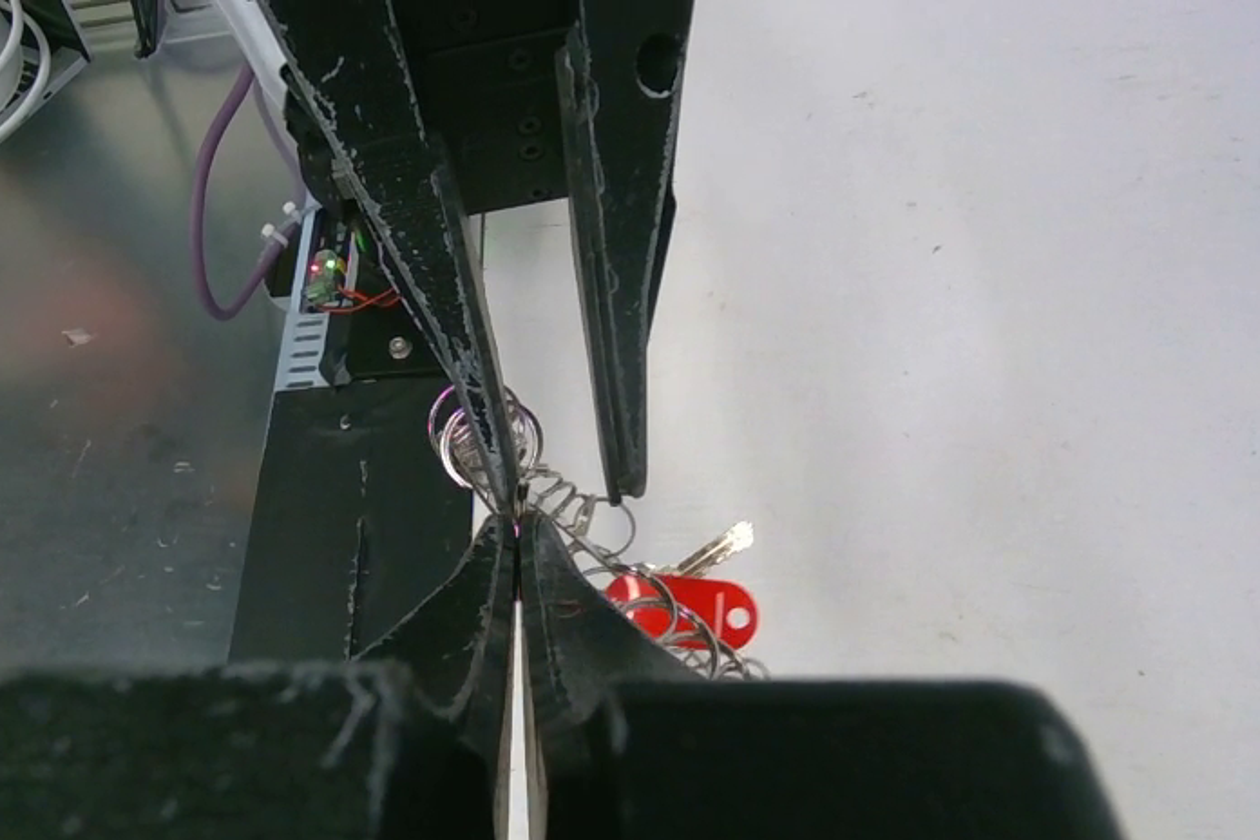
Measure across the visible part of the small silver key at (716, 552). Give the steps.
True span ≈ 4.2 cm
Endpoints: (684, 574), (752, 529)
Apparent span = √((752 − 684)² + (574 − 529)²) = 82 px
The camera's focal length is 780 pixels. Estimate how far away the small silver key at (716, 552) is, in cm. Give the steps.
Depth = focal length × true span ÷ apparent span = 780 × 4.2 ÷ 82 = 40.0 cm
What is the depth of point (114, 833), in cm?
2.9
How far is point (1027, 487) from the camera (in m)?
0.388
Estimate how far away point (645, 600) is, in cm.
38.0
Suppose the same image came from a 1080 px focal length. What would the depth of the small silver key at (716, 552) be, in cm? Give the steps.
Depth = focal length × true span ÷ apparent span = 1080 × 4.2 ÷ 82 = 55.3 cm
